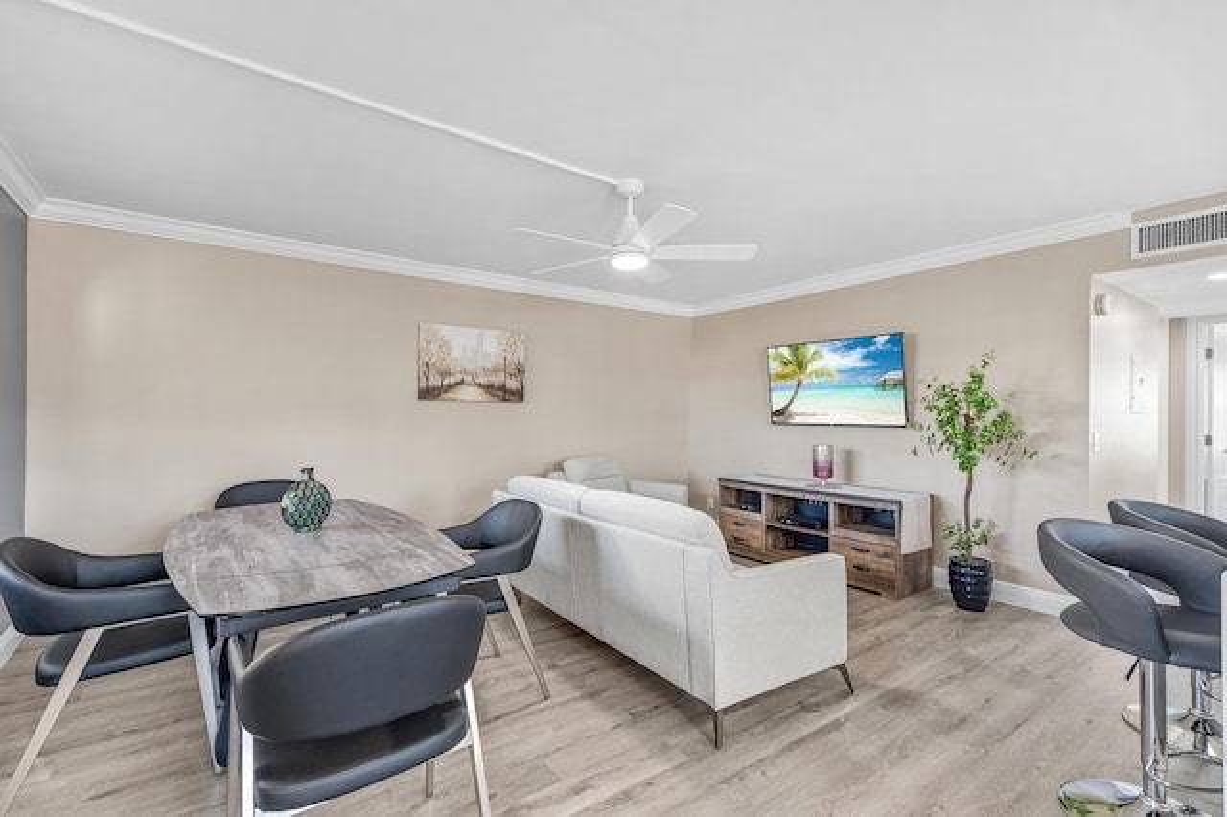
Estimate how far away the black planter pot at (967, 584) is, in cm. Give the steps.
Opposite edges: (970, 557), (970, 611)
Physical size ≈ 35.2 cm
Size in pixels = 611 - 557 = 54 px
Focal length ≈ 560 px
Depth = focal length * physical size / size in pixels = 560 * 35.2 / 54 = 365.0 cm
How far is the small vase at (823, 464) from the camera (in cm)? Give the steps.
Opposite edges: (823, 444), (823, 484)
Physical size ≈ 33.1 cm
Size in pixels = 484 - 444 = 40 px
Depth = focal length * physical size / size in pixels = 560 * 33.1 / 40 = 463.4 cm
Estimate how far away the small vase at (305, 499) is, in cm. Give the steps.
Opposite edges: (307, 466), (306, 532)
Physical size ≈ 28.3 cm
Size in pixels = sqrt((307 - 306)^2 + (532 - 466)^2) = 66 px
Depth = focal length * physical size / size in pixels = 560 * 28.3 / 66 = 240.1 cm
